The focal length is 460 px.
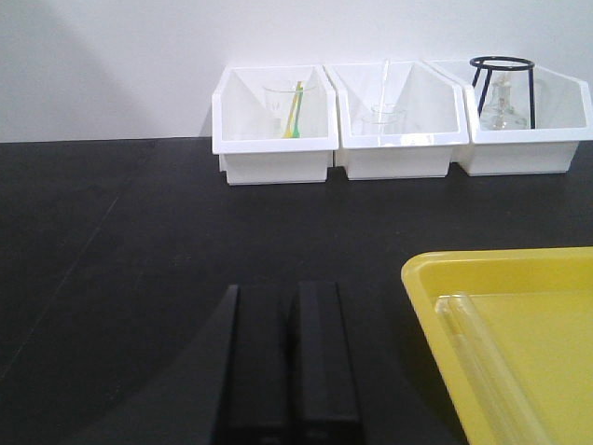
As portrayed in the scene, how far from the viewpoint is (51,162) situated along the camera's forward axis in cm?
68.0

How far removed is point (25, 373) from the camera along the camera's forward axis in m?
0.33

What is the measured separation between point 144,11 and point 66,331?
512mm

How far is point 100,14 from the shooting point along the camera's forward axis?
675 millimetres

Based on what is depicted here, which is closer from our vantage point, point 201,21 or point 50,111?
point 201,21

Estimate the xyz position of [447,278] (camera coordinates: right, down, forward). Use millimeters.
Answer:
(124, 46, 387)

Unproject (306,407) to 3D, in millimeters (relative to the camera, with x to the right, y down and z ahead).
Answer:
(2, 29, 74)

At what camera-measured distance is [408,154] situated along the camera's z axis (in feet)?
1.91

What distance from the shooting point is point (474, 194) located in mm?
565

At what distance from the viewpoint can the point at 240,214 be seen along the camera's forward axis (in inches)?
20.86

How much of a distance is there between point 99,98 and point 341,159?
416mm

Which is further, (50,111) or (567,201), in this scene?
(50,111)

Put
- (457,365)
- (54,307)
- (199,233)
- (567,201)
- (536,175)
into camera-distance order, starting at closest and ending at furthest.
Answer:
(457,365)
(54,307)
(199,233)
(567,201)
(536,175)

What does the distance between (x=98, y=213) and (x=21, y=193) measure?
5.26 inches

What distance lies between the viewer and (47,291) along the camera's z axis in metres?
0.41

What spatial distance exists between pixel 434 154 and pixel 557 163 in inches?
6.47

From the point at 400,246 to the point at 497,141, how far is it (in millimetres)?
211

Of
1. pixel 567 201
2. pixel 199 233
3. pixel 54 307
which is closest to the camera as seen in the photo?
pixel 54 307

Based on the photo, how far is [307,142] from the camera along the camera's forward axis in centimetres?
55.5

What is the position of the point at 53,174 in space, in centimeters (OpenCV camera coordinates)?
(-34.0, -6.7, 63.9)

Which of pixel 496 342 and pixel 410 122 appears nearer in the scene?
pixel 496 342

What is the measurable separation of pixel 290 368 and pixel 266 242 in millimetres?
392

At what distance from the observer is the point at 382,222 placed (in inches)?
20.08
